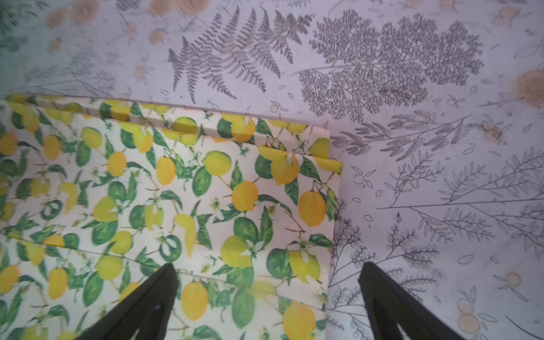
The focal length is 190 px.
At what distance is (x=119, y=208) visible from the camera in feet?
0.58

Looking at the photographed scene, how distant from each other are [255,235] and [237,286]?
0.04 meters

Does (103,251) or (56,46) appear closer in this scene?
(103,251)

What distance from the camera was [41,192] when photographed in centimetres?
19.3

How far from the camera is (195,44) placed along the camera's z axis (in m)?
0.20

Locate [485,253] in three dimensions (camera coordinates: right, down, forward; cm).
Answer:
(15.6, 5.7, 14.4)

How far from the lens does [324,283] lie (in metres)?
0.14

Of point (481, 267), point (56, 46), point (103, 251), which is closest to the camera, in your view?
point (481, 267)

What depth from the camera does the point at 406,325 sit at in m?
0.07

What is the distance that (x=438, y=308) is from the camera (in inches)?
5.59

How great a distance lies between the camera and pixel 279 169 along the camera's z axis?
6.12 inches

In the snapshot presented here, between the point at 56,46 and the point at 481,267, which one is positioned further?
the point at 56,46

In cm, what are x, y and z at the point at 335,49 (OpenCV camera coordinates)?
(6.1, -10.8, 18.5)

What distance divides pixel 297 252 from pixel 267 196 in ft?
0.15

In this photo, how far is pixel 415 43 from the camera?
0.18 metres

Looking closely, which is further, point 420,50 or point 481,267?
point 420,50

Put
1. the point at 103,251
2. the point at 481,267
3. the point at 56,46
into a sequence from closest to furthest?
the point at 481,267
the point at 103,251
the point at 56,46

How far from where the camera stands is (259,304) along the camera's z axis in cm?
14.2

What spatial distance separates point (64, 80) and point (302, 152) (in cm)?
28.8

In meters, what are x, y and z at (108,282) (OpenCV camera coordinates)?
(-0.143, 0.091, 0.165)

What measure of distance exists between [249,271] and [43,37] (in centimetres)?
36.8

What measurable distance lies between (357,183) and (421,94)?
3.65 inches

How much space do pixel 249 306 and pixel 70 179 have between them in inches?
8.31
